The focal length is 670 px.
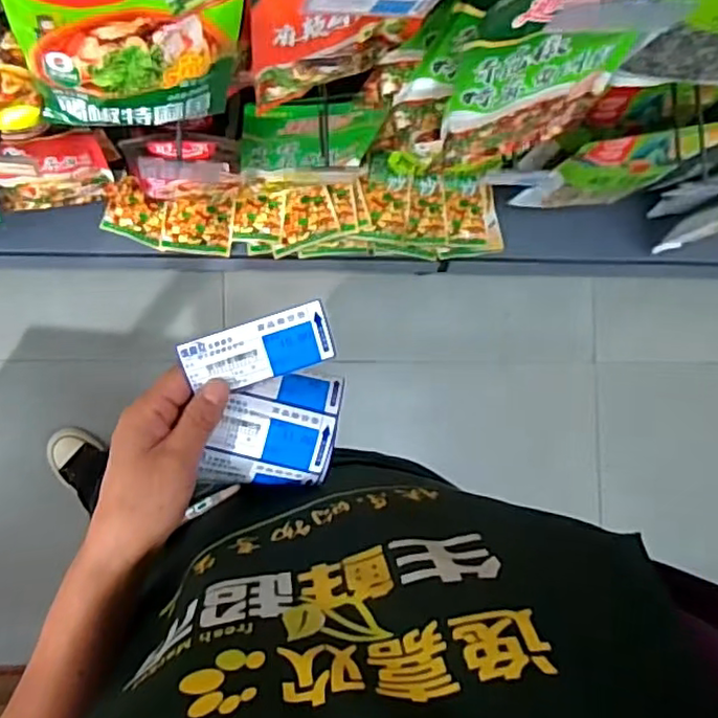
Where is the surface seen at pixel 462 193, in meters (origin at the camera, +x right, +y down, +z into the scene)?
(0.171, -0.290, 1.225)

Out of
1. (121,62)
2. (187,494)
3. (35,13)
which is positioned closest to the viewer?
(187,494)

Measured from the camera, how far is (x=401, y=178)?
47.34 inches

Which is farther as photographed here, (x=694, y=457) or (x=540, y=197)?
(x=694, y=457)

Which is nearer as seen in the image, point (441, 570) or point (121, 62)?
point (441, 570)

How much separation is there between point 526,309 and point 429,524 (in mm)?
1173

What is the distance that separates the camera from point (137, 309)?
1.261m

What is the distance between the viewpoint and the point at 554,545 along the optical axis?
307mm

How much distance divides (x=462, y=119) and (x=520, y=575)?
56.4cm

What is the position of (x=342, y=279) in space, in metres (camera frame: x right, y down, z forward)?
(-0.040, -0.156, 1.343)

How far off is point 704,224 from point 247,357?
1.092 m

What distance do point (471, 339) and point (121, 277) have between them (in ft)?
2.355

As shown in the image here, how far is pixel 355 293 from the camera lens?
136.3 cm

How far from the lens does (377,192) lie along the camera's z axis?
1190 mm

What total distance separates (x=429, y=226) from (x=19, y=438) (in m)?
0.868

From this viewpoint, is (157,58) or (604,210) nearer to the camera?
(157,58)

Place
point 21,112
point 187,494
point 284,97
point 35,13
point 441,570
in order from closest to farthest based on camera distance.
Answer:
point 441,570
point 187,494
point 35,13
point 21,112
point 284,97

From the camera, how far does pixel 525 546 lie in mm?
306

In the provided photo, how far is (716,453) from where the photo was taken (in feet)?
5.520

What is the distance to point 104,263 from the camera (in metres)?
1.200

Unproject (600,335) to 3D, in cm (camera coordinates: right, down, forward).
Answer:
(49.2, -4.7, 150.3)

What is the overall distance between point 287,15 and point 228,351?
1.210 feet

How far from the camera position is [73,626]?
34.0cm
